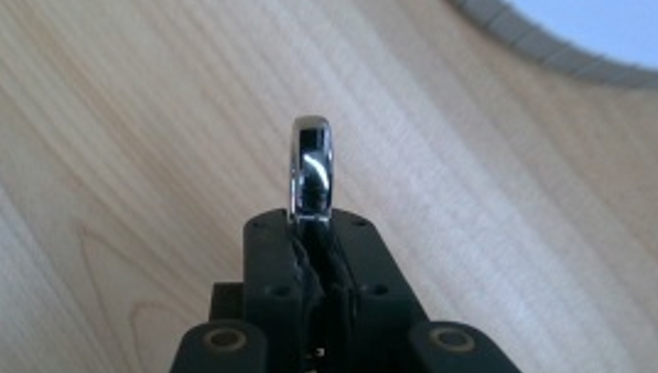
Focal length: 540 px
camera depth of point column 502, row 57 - 17.8 centimeters
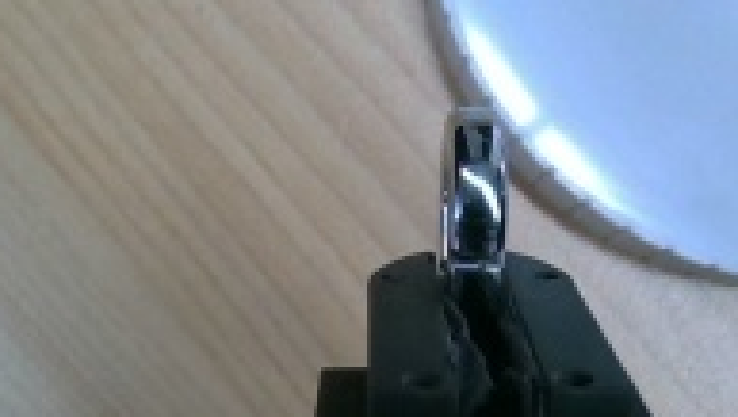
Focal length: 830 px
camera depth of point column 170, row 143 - 19.3 centimeters
